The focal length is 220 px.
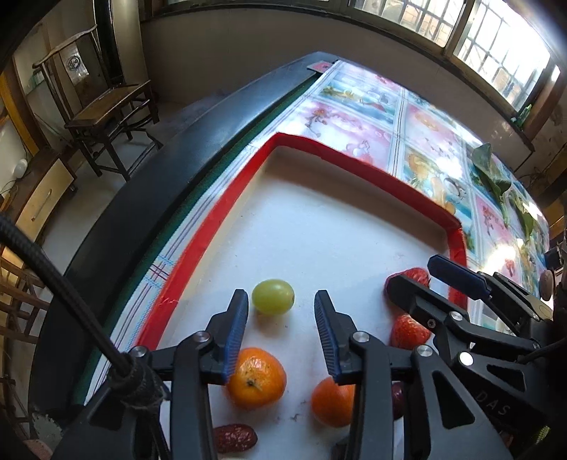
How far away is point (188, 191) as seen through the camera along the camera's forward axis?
168mm

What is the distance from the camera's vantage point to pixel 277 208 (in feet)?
0.548

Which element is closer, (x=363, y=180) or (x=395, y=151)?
(x=363, y=180)

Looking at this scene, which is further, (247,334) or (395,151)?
(395,151)

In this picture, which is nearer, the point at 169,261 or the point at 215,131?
the point at 169,261

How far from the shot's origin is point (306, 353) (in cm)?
12.3

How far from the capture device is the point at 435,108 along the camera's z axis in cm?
31.2

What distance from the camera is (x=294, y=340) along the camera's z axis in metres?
0.126

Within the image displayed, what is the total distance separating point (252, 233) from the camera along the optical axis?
15.6 cm

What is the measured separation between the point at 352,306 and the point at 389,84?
437 mm

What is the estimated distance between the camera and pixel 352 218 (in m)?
0.172

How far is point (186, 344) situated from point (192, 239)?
6.5cm

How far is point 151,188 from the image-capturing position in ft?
0.530

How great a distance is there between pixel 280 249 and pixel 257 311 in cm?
4.6

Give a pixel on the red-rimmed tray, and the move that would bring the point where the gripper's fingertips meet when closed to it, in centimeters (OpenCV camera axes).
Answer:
(198, 248), offset (-5.0, -2.9, -0.4)

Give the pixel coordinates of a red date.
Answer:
(234, 438)

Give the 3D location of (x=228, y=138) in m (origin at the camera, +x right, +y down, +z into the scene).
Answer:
(-0.053, -0.099, 0.195)

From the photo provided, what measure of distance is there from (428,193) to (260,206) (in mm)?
195

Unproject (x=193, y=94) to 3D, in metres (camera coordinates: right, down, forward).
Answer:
(-0.653, -1.079, 1.264)

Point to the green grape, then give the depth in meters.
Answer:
(273, 295), 0.120 meters
